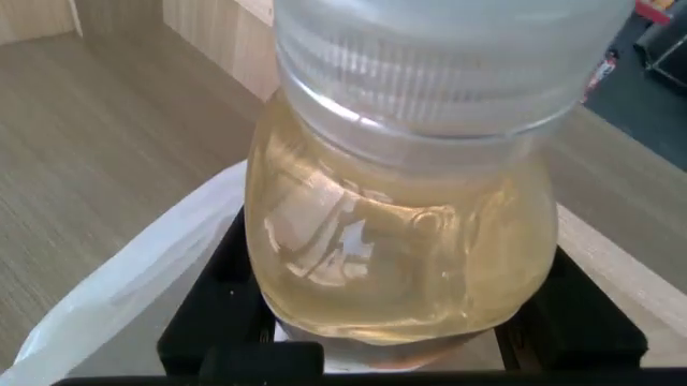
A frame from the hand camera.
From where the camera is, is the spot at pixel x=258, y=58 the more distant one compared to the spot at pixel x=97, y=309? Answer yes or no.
yes
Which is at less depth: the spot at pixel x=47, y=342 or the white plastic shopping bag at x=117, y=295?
the spot at pixel x=47, y=342
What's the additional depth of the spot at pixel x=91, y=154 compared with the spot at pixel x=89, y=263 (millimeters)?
78 mm
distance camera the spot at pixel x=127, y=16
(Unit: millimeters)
599 mm
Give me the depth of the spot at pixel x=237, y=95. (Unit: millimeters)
577 mm
